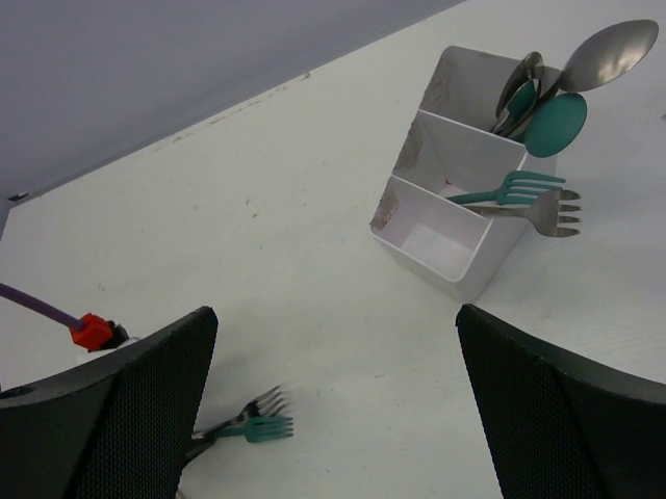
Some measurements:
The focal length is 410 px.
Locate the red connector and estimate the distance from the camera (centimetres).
(94, 331), 28 centimetres
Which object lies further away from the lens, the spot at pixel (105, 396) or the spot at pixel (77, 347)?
The spot at pixel (77, 347) is more distant.
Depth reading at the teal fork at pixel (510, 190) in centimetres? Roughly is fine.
26 centimetres or so.
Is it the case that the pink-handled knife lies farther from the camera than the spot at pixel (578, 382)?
This image doesn't seem to have a pink-handled knife in it.
